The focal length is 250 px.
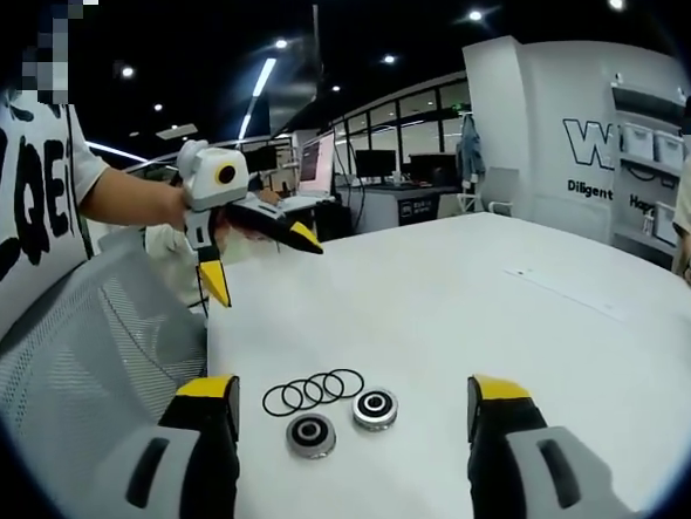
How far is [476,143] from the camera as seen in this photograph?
76.87 inches

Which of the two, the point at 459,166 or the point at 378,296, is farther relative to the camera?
the point at 459,166

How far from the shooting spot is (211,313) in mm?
398

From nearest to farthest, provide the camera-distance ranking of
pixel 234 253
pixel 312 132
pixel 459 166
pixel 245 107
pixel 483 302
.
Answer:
pixel 483 302, pixel 234 253, pixel 459 166, pixel 245 107, pixel 312 132

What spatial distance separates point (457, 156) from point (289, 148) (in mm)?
3204

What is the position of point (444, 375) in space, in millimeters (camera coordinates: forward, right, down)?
(239, 110, 129)

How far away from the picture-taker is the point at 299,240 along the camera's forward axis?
0.290 meters

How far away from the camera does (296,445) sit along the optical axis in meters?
0.161

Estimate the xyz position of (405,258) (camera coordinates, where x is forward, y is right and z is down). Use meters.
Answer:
(0.584, 0.145, -0.003)

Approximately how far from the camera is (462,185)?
219.8cm

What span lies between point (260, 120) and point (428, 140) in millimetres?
2876

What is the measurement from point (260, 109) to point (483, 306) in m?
4.320

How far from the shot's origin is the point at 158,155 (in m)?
3.742

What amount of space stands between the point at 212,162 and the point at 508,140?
97.62 inches

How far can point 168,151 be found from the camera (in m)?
3.789

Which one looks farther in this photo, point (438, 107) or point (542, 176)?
point (438, 107)

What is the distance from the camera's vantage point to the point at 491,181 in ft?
6.572

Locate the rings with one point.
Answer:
(312,391)
